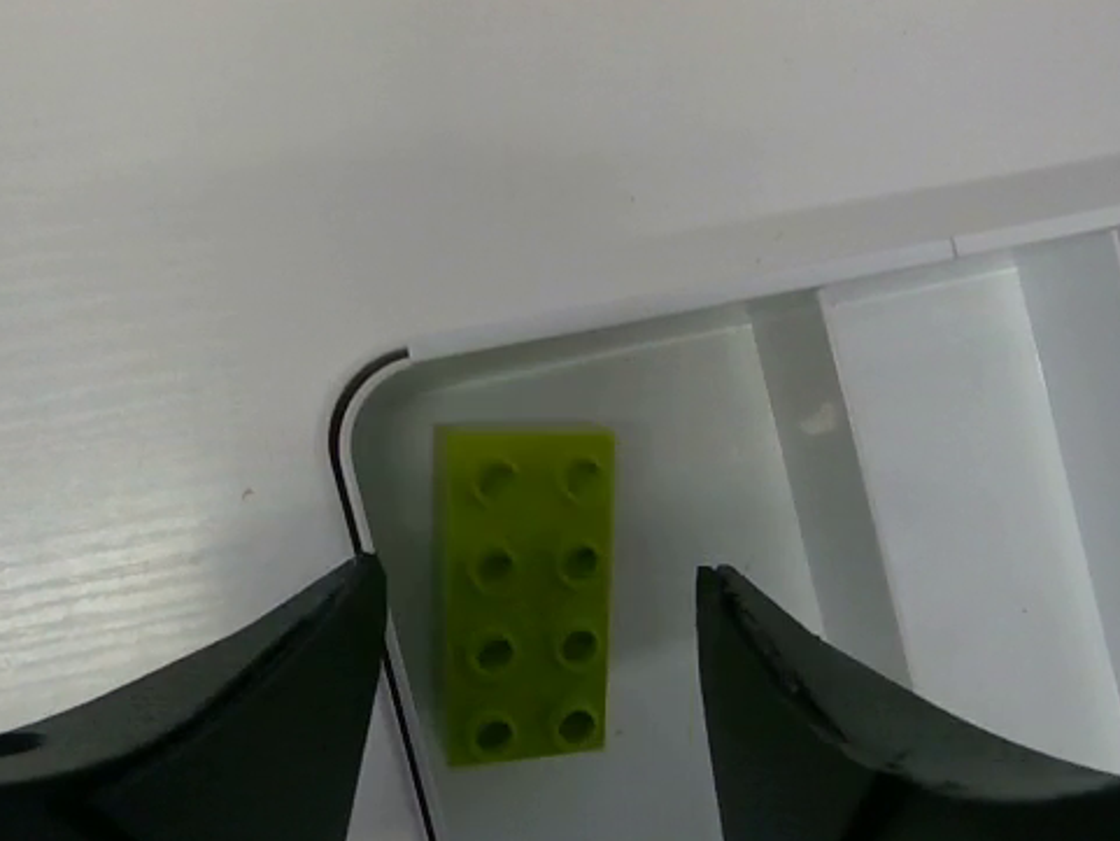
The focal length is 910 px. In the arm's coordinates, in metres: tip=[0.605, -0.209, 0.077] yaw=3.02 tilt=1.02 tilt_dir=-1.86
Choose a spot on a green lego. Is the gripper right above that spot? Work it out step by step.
Green lego: at (527, 492)
Spot straight below the gripper: (504, 576)
Offset right in the picture ≈ 0.004 m
Offset up in the picture ≈ 0.017 m
Picture right, in the arm's axes = (cos(yaw), sin(yaw)) = (cos(3.02), sin(3.02)) = (-0.993, 0.121)
Picture up, in the arm's axes = (-sin(yaw), cos(yaw)) = (-0.121, -0.993)
Move = offset right × picture right + offset up × picture up = 0.004 × (-0.993, 0.121) + 0.017 × (-0.121, -0.993) = (-0.006, -0.016) m
Target = tip + move = (0.605, -0.209) + (-0.006, -0.016) = (0.599, -0.225) m
Distance to move = √((-0.006)² + (-0.016)²) = 0.017 m
Lined up (within 0.02 m)? 0.017 < 0.02, so yes
